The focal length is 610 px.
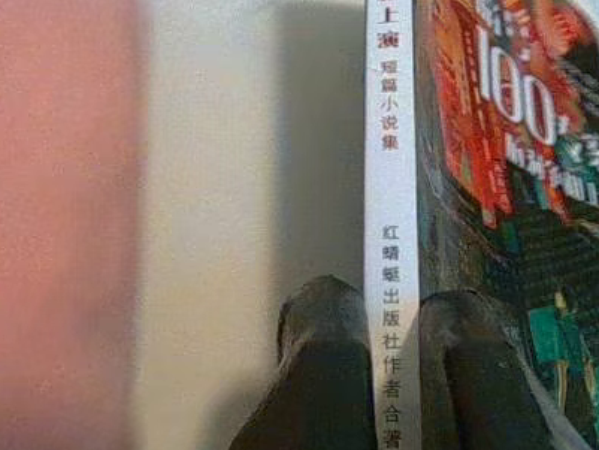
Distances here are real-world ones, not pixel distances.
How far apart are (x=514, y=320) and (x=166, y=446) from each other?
3.71 inches

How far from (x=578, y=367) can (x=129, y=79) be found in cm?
15.6

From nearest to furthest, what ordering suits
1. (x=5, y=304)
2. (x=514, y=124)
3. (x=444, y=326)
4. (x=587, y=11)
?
(x=444, y=326), (x=5, y=304), (x=514, y=124), (x=587, y=11)

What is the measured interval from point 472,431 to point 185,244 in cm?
11.2

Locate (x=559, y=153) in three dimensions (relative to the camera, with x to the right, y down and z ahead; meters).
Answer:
(0.084, -0.023, 0.193)

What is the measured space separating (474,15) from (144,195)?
0.11m

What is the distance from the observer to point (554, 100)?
0.20 metres

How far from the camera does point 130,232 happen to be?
0.520ft

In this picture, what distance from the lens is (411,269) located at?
97mm

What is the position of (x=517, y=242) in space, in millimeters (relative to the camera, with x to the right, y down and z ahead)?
(62, 5, 171)

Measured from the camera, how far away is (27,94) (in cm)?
17.1

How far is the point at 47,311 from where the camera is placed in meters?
0.14

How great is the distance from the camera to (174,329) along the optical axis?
0.15m

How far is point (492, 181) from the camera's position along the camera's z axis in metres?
0.17

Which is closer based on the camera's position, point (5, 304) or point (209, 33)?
point (5, 304)

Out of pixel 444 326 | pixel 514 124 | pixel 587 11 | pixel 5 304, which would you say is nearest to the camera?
pixel 444 326

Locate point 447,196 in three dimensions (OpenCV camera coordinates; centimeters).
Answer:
(3.8, -0.7, 15.6)

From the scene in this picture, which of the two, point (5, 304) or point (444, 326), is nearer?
point (444, 326)

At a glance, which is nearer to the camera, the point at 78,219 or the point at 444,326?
the point at 444,326

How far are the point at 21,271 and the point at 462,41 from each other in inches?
5.16

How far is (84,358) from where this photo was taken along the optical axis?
137 mm

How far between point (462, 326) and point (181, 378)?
81mm

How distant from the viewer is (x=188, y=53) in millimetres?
199
